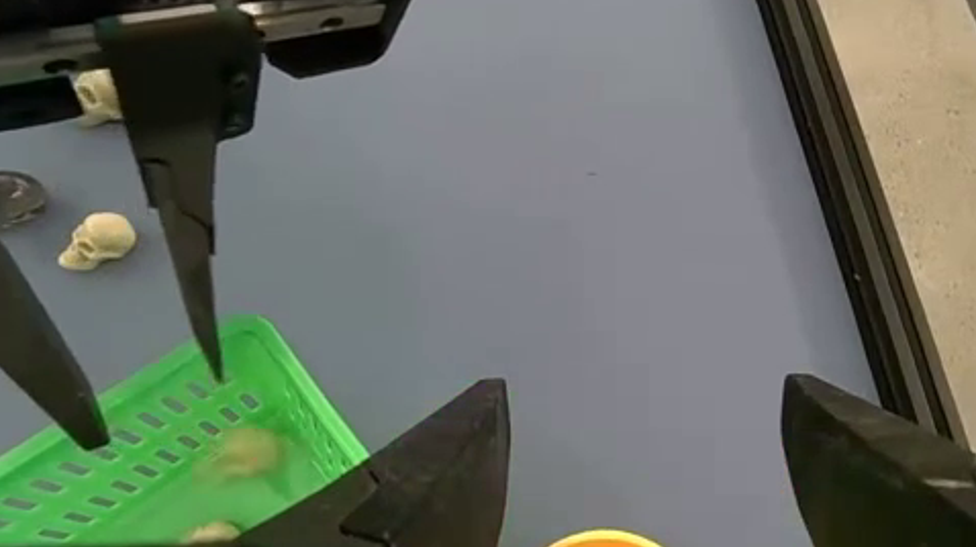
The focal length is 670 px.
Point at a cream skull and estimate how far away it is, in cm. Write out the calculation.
Position in the image: (105, 233)
Endpoints: (73, 269), (124, 218)
Size in pixels = √((124 - 73)² + (269 - 218)²) = 72 px
Physical size ≈ 2.4 cm
Depth = focal length · physical size / size in pixels = 670 · 2.4 / 72 = 22.3 cm
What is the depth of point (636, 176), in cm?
29.0
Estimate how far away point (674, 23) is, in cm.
32.4
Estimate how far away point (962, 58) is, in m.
1.500
